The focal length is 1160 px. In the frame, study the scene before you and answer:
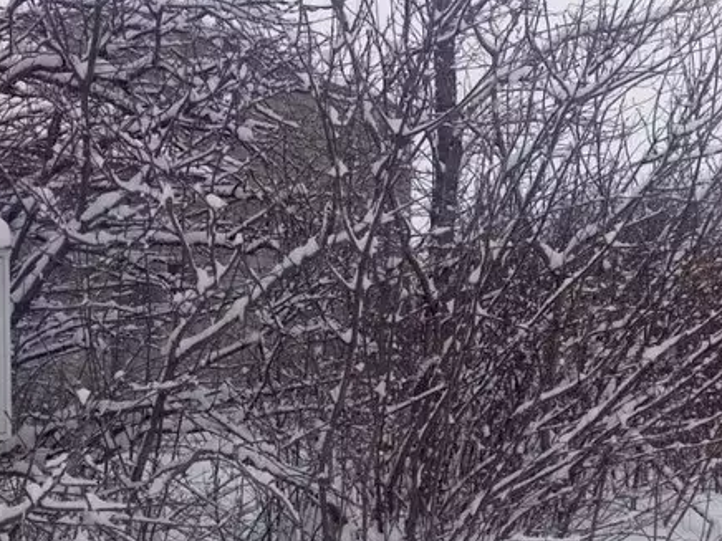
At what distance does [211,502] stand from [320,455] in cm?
51

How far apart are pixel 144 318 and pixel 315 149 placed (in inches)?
35.6

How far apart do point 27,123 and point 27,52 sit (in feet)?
0.88

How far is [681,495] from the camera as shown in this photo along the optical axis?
4.65 metres

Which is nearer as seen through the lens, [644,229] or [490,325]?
[490,325]

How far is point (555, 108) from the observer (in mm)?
4091

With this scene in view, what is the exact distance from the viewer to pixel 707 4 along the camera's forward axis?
4919 millimetres

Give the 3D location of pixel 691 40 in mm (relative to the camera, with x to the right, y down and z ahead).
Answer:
(1310, -909, 4635)

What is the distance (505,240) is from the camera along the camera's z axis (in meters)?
3.94

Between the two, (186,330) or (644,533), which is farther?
(644,533)

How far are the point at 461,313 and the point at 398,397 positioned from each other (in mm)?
356

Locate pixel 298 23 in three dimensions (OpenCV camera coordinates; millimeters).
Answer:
(-217, -866, 4177)

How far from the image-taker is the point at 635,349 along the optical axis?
4.34 m

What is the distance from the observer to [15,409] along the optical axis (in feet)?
13.9

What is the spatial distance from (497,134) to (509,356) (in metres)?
0.78

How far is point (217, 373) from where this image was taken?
14.0ft

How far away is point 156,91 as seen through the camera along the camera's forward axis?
4719 mm

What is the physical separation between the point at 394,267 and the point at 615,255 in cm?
104

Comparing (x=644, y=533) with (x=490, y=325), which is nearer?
(x=490, y=325)

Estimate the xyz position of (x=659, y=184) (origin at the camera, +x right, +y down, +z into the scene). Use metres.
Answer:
(1.15, -0.33, 4.47)

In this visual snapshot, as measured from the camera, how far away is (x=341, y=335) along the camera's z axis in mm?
3803
